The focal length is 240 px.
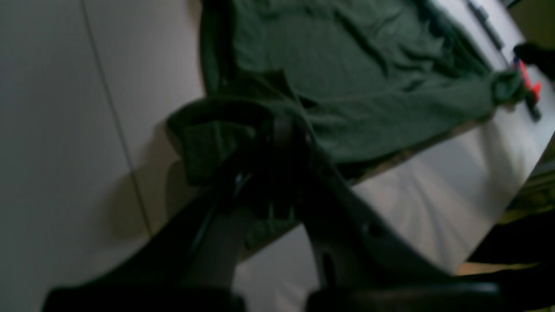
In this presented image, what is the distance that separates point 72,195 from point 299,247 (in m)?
0.14

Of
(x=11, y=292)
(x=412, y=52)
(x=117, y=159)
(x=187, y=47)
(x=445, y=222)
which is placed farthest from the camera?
(x=412, y=52)

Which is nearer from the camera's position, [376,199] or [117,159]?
[117,159]

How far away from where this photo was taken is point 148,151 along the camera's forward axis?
0.15 meters

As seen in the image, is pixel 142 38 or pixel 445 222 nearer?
pixel 142 38

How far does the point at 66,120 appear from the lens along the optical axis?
0.14 m

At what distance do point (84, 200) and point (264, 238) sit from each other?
0.358 feet

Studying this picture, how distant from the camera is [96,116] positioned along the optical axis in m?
0.15

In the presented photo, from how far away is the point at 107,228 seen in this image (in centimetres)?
13.0

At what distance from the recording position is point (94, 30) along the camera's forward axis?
0.17 meters

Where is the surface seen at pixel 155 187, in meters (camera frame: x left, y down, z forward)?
(0.079, 0.018, 0.148)

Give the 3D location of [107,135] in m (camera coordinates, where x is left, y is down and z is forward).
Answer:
(0.109, -0.015, 0.147)

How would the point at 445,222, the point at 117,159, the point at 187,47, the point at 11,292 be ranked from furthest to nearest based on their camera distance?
1. the point at 445,222
2. the point at 187,47
3. the point at 117,159
4. the point at 11,292

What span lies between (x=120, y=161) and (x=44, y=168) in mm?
35

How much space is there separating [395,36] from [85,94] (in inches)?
16.13

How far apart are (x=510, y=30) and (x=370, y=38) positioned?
0.87m

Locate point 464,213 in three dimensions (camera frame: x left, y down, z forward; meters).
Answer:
(-0.225, 0.068, 0.287)

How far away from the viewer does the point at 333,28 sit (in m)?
0.30

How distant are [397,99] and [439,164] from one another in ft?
0.33

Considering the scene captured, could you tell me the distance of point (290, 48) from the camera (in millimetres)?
254

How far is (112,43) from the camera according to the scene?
0.17 m

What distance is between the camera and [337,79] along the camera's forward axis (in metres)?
0.27
